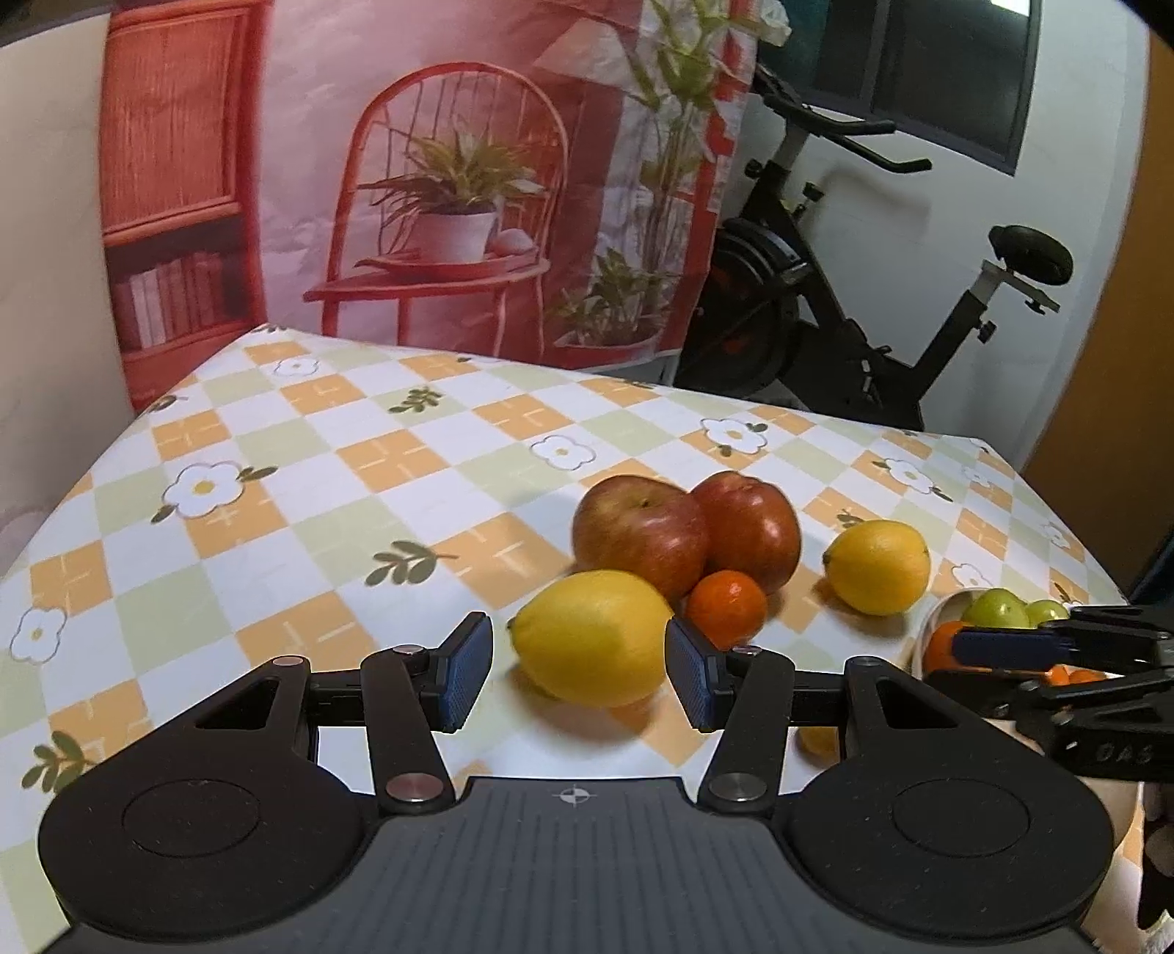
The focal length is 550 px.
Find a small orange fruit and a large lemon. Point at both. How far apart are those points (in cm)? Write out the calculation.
Small orange fruit: at (727, 604), depth ~ 23.7 cm
Large lemon: at (588, 637), depth ~ 19.3 cm
Offset across the image ~ 6.3 cm
Depth offset = 23.7 - 19.3 = 4.4 cm
Distance = sqrt(offset across the image**2 + depth offset**2) = sqrt(6.3**2 + 4.4**2) = 7.7 cm
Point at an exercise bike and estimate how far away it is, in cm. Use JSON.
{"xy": [748, 339], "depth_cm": 135.9}
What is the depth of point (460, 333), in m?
0.912
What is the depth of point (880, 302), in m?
1.291
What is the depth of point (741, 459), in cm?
41.5
